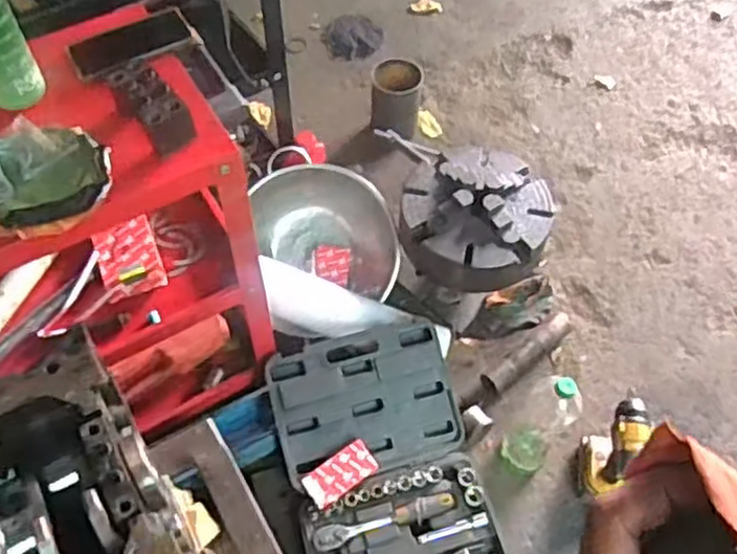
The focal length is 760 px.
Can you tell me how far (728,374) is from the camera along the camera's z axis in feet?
5.34

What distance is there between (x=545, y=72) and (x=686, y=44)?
48.8 cm

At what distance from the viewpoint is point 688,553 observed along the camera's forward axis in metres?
0.26

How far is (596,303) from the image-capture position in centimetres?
172.1

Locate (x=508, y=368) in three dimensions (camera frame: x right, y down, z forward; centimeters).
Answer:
(28.5, 18.4, 157.0)

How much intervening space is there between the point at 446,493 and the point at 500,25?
1.48m

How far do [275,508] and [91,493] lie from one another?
26.60 inches

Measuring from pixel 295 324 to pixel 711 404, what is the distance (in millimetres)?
874

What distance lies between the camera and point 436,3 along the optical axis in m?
2.30

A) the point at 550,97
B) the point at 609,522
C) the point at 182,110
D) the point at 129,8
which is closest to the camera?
the point at 609,522

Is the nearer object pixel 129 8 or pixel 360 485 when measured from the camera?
pixel 129 8

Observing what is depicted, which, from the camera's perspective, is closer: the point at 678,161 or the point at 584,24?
the point at 678,161

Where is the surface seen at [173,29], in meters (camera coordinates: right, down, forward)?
(-0.298, -0.378, 1.138)

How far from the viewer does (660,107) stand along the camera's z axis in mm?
2106

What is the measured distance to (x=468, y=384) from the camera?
1.57 m

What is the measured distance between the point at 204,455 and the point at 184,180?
0.45 m

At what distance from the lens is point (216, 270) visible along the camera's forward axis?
1.30 meters

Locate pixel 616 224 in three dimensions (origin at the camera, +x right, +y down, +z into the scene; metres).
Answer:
(0.605, -0.130, 1.850)

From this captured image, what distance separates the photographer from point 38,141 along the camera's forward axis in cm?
94.5

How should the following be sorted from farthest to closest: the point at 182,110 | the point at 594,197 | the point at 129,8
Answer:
the point at 594,197
the point at 129,8
the point at 182,110

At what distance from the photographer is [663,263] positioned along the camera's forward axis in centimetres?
177.9

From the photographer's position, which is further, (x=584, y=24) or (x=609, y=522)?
(x=584, y=24)

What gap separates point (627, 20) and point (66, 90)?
1.86 metres
